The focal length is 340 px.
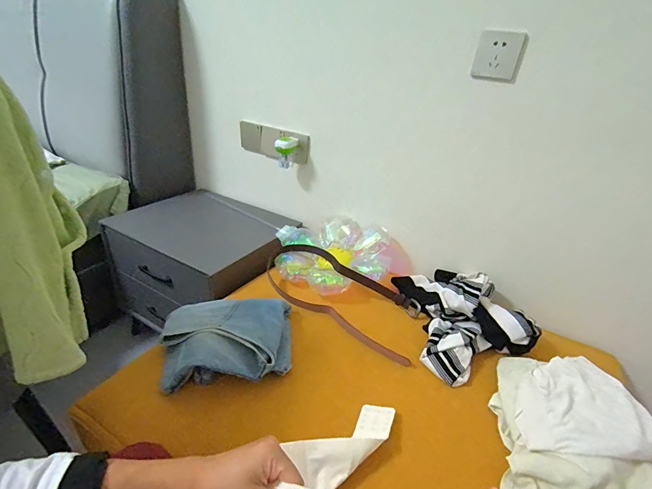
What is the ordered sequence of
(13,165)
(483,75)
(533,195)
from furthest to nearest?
(533,195)
(483,75)
(13,165)

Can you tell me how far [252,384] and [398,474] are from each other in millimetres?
276

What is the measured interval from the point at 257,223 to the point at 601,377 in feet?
3.18

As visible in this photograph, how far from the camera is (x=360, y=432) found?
0.54 metres

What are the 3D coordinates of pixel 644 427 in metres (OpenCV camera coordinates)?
(0.489, 0.281, 0.529)

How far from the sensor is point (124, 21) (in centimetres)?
100.8

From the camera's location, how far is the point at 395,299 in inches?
32.75

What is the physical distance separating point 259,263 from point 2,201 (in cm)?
56.9

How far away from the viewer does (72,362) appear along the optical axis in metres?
0.48

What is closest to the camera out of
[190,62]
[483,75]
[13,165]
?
[13,165]

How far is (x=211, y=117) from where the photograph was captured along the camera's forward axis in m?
1.24

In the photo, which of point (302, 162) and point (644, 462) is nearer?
point (644, 462)

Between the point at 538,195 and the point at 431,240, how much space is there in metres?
0.32

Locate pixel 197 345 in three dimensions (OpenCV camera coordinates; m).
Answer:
(-0.231, 0.181, 0.618)

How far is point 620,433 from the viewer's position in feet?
1.71

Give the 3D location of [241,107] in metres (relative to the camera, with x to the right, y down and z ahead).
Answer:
(-0.299, -0.483, 1.214)

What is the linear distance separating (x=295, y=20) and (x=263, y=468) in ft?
3.84

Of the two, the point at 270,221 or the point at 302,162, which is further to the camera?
the point at 270,221

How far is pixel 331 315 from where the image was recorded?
80.3 centimetres

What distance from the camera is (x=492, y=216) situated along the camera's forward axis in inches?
40.50

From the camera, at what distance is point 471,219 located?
40.74 inches

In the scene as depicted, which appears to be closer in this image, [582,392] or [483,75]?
[582,392]

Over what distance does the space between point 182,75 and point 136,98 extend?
0.17 m
